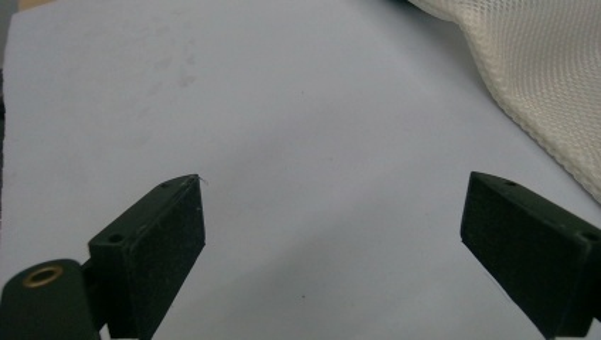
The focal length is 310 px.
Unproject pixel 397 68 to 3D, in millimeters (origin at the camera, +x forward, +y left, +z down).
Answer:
(206, -65, -68)

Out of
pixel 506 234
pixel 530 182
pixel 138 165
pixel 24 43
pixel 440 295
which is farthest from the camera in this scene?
pixel 24 43

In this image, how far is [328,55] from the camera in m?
0.219

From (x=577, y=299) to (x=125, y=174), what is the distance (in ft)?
0.651

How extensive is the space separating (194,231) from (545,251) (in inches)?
3.43

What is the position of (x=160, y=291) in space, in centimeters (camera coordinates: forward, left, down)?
(7.1, 3.3, 2.8)

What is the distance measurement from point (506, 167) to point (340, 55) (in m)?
0.127

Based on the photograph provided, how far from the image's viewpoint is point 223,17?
258mm

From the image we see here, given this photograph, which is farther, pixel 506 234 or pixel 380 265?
pixel 380 265

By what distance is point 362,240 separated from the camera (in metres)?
0.146

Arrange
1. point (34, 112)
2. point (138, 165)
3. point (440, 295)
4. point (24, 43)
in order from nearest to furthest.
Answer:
1. point (440, 295)
2. point (138, 165)
3. point (34, 112)
4. point (24, 43)

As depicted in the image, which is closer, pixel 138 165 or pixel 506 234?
pixel 506 234

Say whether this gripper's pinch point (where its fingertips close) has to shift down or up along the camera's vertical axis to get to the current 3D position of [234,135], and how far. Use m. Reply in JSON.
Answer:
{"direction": "up", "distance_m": 0.029}

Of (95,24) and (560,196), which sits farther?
(95,24)

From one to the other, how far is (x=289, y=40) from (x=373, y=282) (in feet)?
0.596

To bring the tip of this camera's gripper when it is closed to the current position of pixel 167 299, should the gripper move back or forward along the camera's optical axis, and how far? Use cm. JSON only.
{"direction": "back", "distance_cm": 3.8}

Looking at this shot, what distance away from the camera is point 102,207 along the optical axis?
0.554 feet

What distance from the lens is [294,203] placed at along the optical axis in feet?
0.523

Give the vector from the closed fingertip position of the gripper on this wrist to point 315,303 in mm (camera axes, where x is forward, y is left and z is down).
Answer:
(19, 3, 50)

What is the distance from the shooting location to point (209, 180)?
0.564 feet

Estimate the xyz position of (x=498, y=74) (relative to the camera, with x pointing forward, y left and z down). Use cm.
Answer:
(17.8, -11.5, -5.6)

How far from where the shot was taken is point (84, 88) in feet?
0.740

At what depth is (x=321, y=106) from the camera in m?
0.193

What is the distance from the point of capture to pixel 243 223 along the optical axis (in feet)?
0.512

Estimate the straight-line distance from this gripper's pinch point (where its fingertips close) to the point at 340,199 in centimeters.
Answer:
4.7

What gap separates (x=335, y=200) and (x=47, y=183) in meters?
0.170

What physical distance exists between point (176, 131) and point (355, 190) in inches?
4.62
